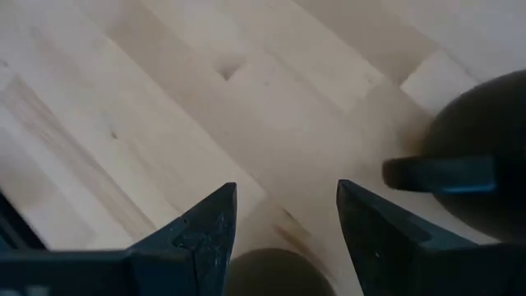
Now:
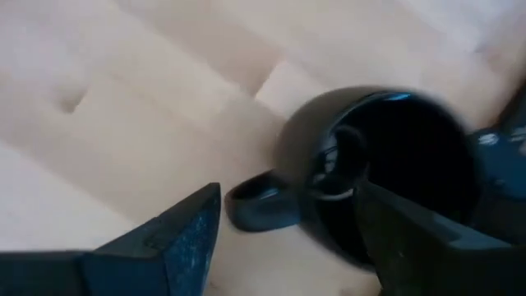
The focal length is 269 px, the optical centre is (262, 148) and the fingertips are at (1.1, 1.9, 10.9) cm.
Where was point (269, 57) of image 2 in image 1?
[421, 51]
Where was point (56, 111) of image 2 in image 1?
[217, 77]
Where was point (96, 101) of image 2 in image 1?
[251, 73]
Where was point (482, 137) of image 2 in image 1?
out of view
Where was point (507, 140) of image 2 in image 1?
out of view
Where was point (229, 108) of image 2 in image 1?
[373, 95]
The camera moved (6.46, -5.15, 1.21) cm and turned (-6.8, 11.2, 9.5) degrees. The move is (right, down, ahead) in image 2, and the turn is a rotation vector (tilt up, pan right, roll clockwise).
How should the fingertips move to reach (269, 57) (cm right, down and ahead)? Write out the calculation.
In image 1: (421, 51)
Lens distortion: small
Without the rotation = (421, 51) rotated by (6.8, -11.2, -9.5) degrees = (344, 3)
Disparity in x = 344 - 269 = 75 px
Pixels from centre = 344 - 262 = 82 px
Depth = (focal length * move right - pixels from centre * move ahead) / disparity = (269 * 6.46 - 82 * 1.21) / 75 = (1737.74 - 99.22) / 75 = 1638.52 / 75 = 21.8 cm
Right of the camera = (x - centre x) * depth / focal length = (269 - 262) * 21.8 / 269 = 0.6 cm
Down from the camera = (y - centre y) * depth / focal length = (57 - 148) * 21.8 / 269 = -7.4 cm
Offset = (right, down, depth) - fingertips = (0.6, -7.4, 21.8) - (1.1, 1.9, 10.9) = (-0.5, -9.3, 10.9) cm
Would closing now pinch that exact spot? no
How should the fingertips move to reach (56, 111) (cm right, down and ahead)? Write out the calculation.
In image 1: (217, 77)
Lens distortion: small
Without the rotation = (217, 77) rotated by (6.8, -11.2, -9.5) degrees = (142, 50)
Disparity in x = 142 - 56 = 86 px
Pixels from centre = 142 - 262 = -120 px
Depth = (focal length * move right - pixels from centre * move ahead) / disparity = (269 * 6.46 - (-120) * 1.21) / 86 = (1737.74 - (-145.2)) / 86 = 1882.94 / 86 = 21.9 cm
Right of the camera ≈ -17.0 cm
Down from the camera ≈ -3.0 cm
Offset = (right, down, depth) - fingertips = (-17.0, -3.0, 21.9) - (1.1, 1.9, 10.9) = (-18.1, -4.9, 11.0) cm
Would closing now pinch that exact spot? no
